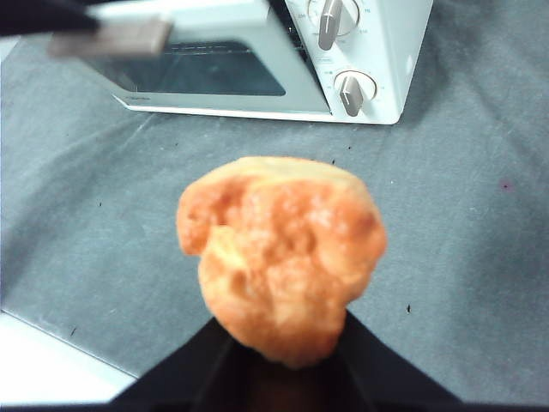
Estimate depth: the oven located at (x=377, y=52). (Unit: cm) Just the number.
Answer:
29.1
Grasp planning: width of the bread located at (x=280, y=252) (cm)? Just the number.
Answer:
4.5
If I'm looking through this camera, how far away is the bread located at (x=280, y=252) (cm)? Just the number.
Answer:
7.9
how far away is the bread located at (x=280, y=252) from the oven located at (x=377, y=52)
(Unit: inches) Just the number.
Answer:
10.1
